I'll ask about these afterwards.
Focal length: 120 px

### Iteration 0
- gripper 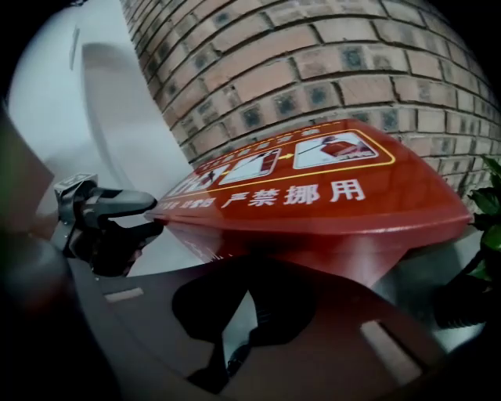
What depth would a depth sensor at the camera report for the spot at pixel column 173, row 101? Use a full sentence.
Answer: The distance from the camera to the spot at pixel column 173, row 101 is 23.5cm.

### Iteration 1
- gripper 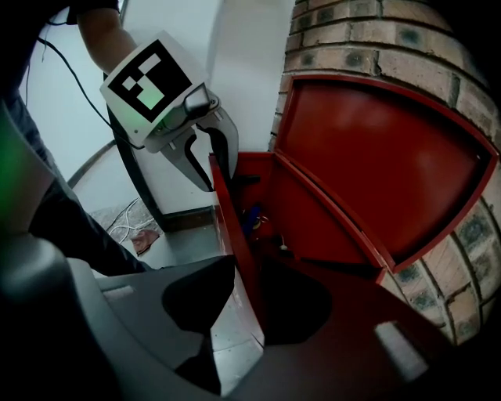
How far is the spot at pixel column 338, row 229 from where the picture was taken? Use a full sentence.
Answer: Relative to the camera, the spot at pixel column 338, row 229 sits at a depth of 17.0cm.
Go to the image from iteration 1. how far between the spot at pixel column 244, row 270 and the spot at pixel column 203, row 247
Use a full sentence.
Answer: As the crow flies, the spot at pixel column 244, row 270 to the spot at pixel column 203, row 247 is 63.8cm.
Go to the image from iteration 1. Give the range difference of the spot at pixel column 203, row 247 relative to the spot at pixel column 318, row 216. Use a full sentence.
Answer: Compared with the spot at pixel column 318, row 216, the spot at pixel column 203, row 247 is farther from the lens by 42.6cm.
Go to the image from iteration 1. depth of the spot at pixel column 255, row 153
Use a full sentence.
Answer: The spot at pixel column 255, row 153 sits 28.5cm from the camera.
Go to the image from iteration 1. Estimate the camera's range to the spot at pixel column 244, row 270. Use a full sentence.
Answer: The spot at pixel column 244, row 270 is at a depth of 10.3cm.
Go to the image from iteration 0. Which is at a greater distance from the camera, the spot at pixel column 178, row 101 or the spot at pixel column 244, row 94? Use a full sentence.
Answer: Between the spot at pixel column 244, row 94 and the spot at pixel column 178, row 101, the one that lies farther from the camera is the spot at pixel column 178, row 101.
